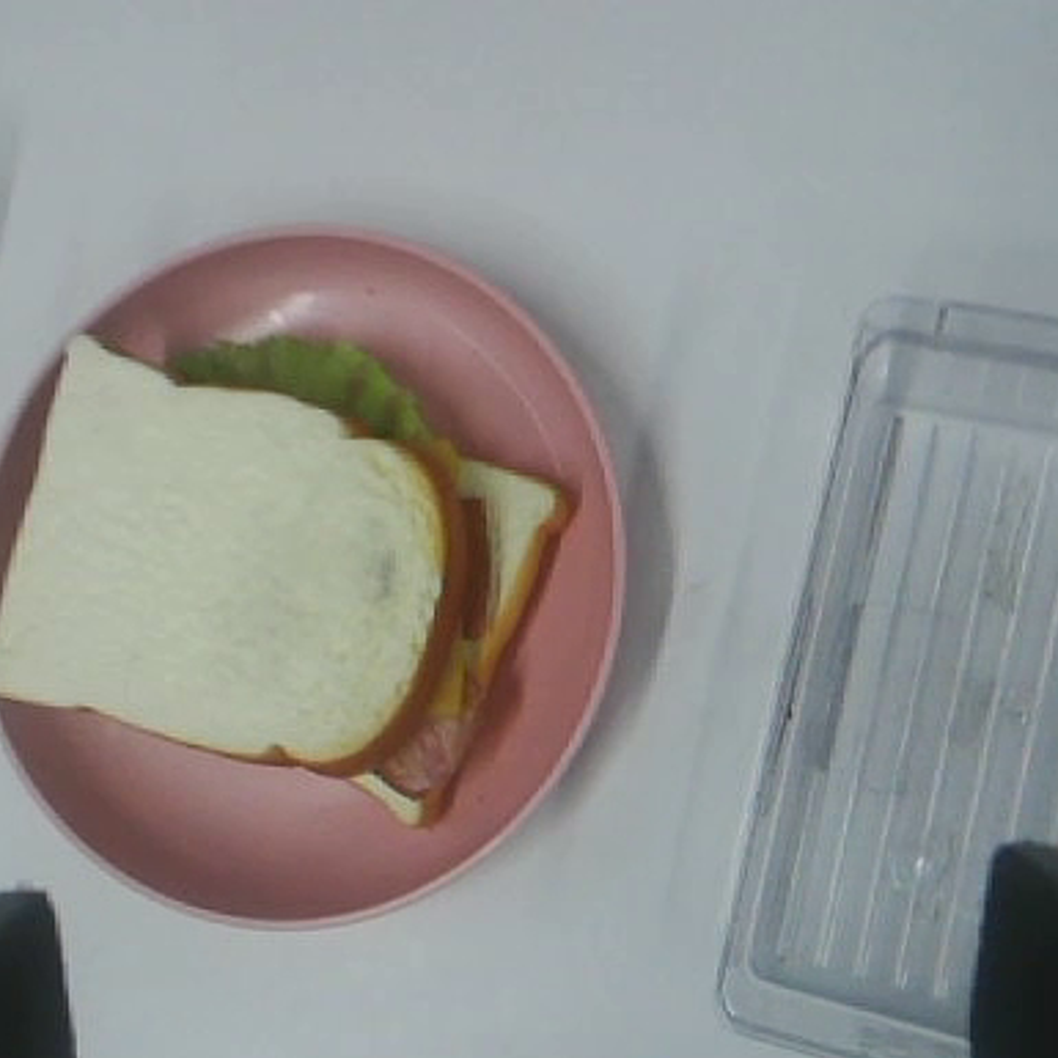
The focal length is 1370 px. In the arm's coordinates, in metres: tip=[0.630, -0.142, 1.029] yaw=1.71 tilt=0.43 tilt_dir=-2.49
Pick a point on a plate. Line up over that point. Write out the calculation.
Plate: at (234, 839)
Where the gripper would land: (687, 726)
Error right in the picture ≈ -0.138 m
Error up in the picture ≈ -0.037 m
Picture right, in the arm's axes = (cos(yaw), sin(yaw)) = (cos(1.71), sin(1.71)) = (-0.139, 0.990)
Picture up, in the arm's axes = (-sin(yaw), cos(yaw)) = (-0.990, -0.139)
Move = error right * picture right + error up * picture up = -0.138 * (-0.139, 0.990) + (-0.037) * (-0.990, -0.139) = (0.056, -0.131) m
Goal = tip + move = (0.630, -0.142) + (0.056, -0.131) = (0.686, -0.273) m
Distance to move = sqrt(0.056^2 + (-0.131)^2) = 0.142 m
Lined up before moving (within 0.02 m)? 0.142 >= 0.02, so no
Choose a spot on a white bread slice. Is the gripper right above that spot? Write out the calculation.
White bread slice: at (229, 570)
Where the gripper would land: (687, 726)
Error right in the picture ≈ -0.125 m
Error up in the picture ≈ 0.045 m
Picture right, in the arm's axes = (cos(yaw), sin(yaw)) = (cos(1.71), sin(1.71)) = (-0.139, 0.990)
Picture up, in the arm's axes = (-sin(yaw), cos(yaw)) = (-0.990, -0.139)
Move = error right * picture right + error up * picture up = -0.125 * (-0.139, 0.990) + 0.045 * (-0.990, -0.139) = (-0.027, -0.130) m
Goal = tip + move = (0.630, -0.142) + (-0.027, -0.130) = (0.603, -0.272) m
Distance to move = sqrt((-0.027)^2 + (-0.130)^2) = 0.133 m
Lined up (within 0.02 m)? 0.133 >= 0.02, so no
